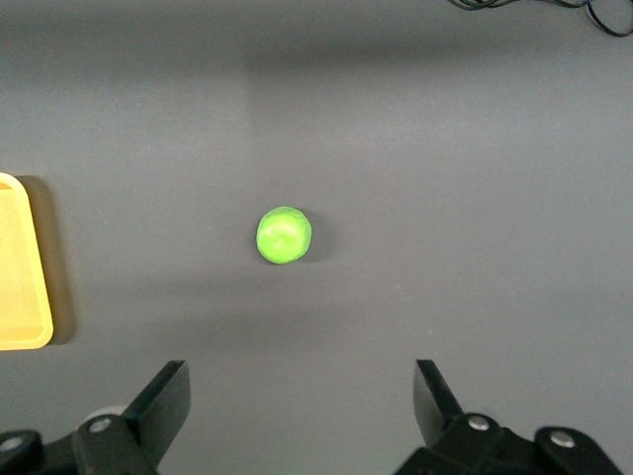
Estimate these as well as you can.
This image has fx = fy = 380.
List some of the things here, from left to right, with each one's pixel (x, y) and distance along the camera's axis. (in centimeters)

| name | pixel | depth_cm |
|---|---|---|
| yellow plastic tray | [25, 309] | 58.9 |
| green ball | [283, 237] | 47.9 |

